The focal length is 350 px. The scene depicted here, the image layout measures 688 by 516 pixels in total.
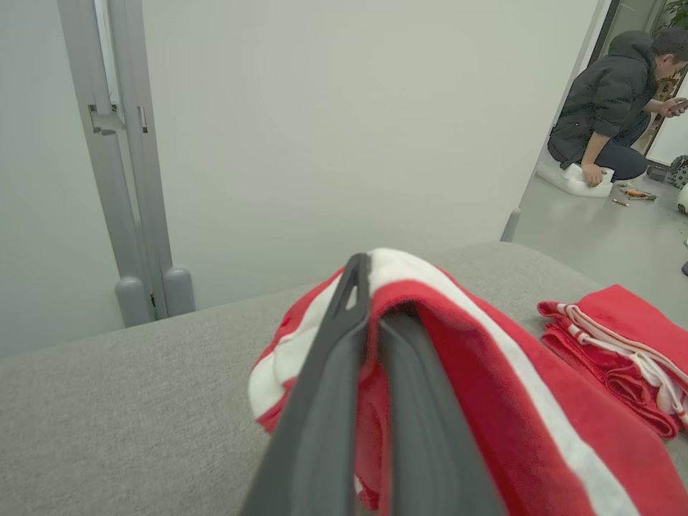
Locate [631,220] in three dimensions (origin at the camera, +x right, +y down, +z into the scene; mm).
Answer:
(1628, -213, 1871)

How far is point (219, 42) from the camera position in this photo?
461mm

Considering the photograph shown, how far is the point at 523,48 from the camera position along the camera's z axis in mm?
722

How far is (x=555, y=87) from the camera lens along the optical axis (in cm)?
83.9

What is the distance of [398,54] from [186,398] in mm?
604

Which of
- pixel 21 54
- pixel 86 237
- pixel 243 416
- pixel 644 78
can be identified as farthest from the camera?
pixel 644 78

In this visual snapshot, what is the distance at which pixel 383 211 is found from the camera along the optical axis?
2.527 feet

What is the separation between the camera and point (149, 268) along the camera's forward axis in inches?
22.98

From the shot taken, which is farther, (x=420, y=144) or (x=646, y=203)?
(x=646, y=203)

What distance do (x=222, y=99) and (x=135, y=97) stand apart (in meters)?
0.110

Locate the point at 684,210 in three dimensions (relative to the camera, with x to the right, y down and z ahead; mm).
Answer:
(2166, -302, 2052)

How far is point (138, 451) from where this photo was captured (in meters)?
0.223

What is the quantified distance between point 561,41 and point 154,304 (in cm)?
103.9

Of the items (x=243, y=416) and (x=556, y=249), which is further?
(x=556, y=249)

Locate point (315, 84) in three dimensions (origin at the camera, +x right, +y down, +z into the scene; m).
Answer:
(-0.045, -0.279, 0.551)

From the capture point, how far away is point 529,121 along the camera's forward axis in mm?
862

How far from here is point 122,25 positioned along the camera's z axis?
1.328 ft

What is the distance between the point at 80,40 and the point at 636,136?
2.752 metres

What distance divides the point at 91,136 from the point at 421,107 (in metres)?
0.546

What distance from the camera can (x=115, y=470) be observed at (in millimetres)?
213

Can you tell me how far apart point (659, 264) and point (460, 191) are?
4.208 feet

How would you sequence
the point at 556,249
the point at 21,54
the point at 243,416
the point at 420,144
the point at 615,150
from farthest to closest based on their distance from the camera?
the point at 615,150
the point at 556,249
the point at 420,144
the point at 21,54
the point at 243,416

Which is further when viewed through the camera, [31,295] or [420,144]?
[420,144]
